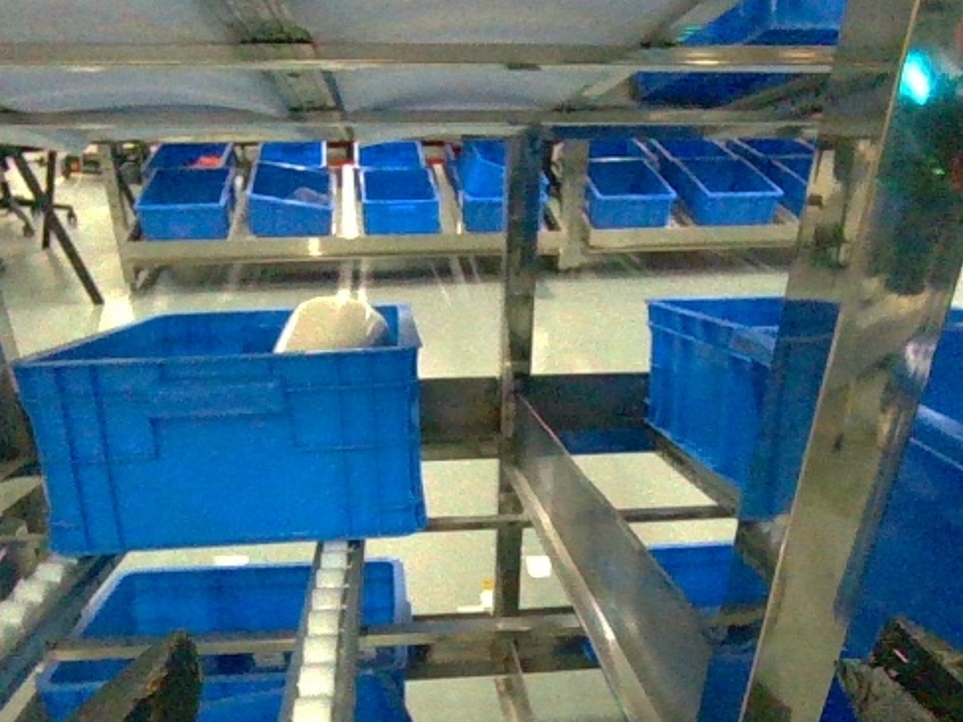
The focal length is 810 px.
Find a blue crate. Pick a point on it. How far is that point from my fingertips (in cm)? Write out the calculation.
Where the fingertips would meet: pixel (540, 665), depth ≈ 10.0 cm
Blue crate: pixel (212, 434), depth ≈ 63.2 cm
Forward = object depth - fingertip depth = 63.2 - 10.0 = 53.2 cm
Right of the fingertips ≈ -21.2 cm
Down from the fingertips ≈ -6.1 cm
Total distance = sqrt(forward^2 + right^2 + down^2) = sqrt(53.2^2 + (-21.2)^2 + (-6.1)^2) = 57.6 cm
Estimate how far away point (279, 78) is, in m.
0.510
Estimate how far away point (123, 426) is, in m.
0.624
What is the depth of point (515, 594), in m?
1.227
